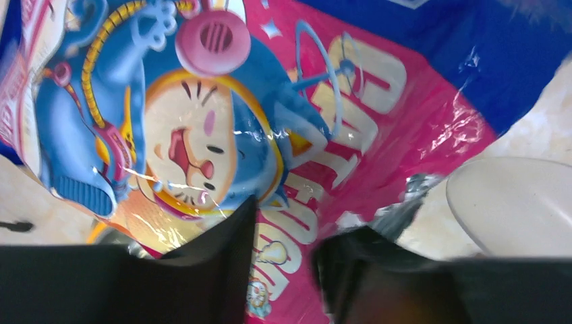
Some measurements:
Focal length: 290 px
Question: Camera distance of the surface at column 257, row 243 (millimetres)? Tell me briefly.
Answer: The camera is 119 mm from the surface at column 257, row 243.

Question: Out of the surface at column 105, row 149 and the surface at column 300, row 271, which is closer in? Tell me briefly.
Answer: The surface at column 300, row 271, I think.

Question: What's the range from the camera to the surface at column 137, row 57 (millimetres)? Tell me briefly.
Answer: I'd estimate 126 mm.

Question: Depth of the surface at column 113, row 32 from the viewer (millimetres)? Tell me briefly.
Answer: I'd estimate 130 mm.

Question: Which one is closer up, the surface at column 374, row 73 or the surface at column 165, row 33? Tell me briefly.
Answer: The surface at column 374, row 73 sits closer.

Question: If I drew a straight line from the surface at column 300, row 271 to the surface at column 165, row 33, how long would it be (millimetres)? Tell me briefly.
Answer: The distance is about 113 mm.

